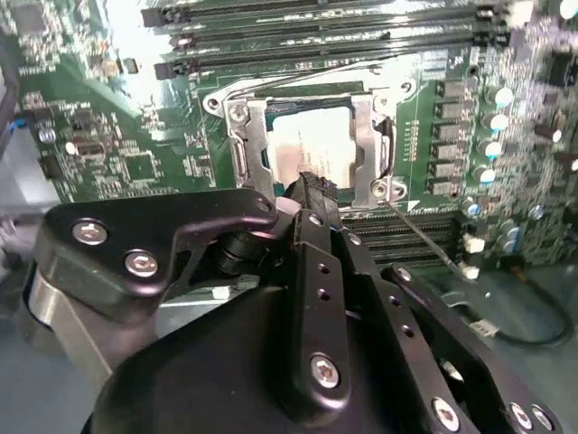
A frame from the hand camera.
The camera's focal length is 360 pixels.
I'm checking: the spot at pixel (552, 108) further than 14 cm from the camera? Format: JSON Answer: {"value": true}
Which one's further back, the spot at pixel (90, 293) or the spot at pixel (266, 266)? Format: JSON Answer: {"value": "spot at pixel (266, 266)"}
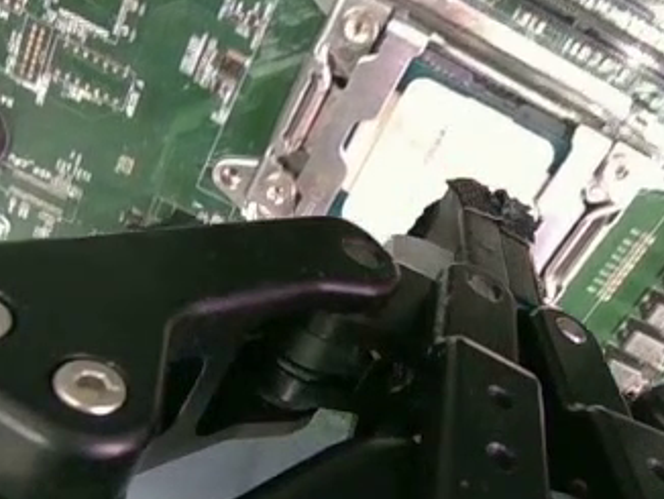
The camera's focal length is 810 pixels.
I'm checking: the spot at pixel (145, 402) further than 4.4 cm from the camera? Format: JSON Answer: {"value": true}
Which one's further back, the spot at pixel (143, 23) or the spot at pixel (269, 278)? Format: JSON Answer: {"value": "spot at pixel (143, 23)"}
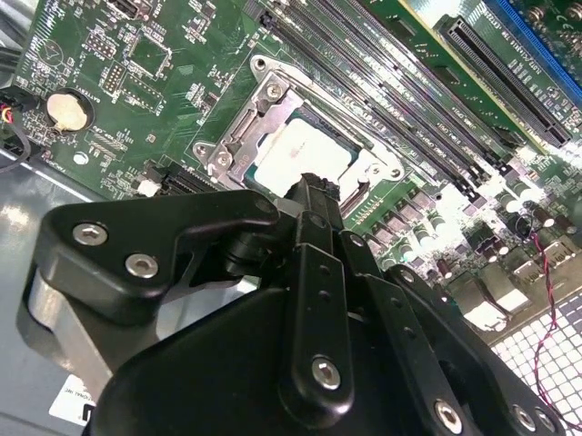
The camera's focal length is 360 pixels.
I'm checking: the spot at pixel (460, 106) further than 10 cm from the camera? Format: JSON Answer: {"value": true}
Which one's further back, the spot at pixel (22, 382) or the spot at pixel (305, 162)? Format: JSON Answer: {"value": "spot at pixel (305, 162)"}
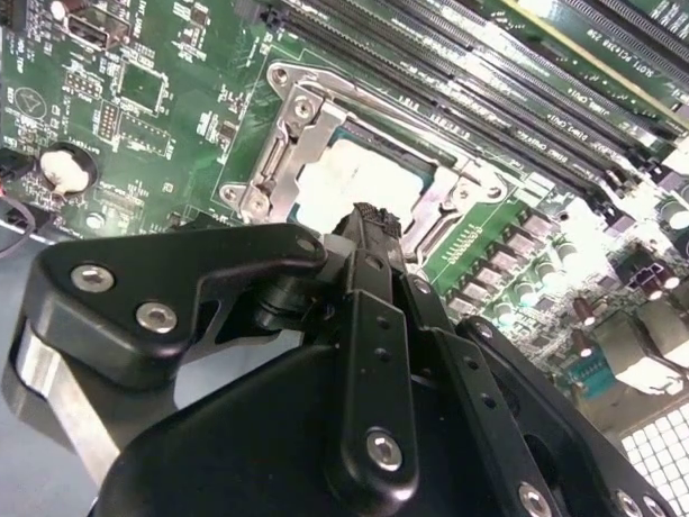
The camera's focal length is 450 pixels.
I'm checking: the spot at pixel (395, 143) further than 20 cm from the camera? Format: JSON Answer: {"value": false}
Which one's further back, the spot at pixel (27, 256) or the spot at pixel (355, 325)? Format: JSON Answer: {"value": "spot at pixel (27, 256)"}
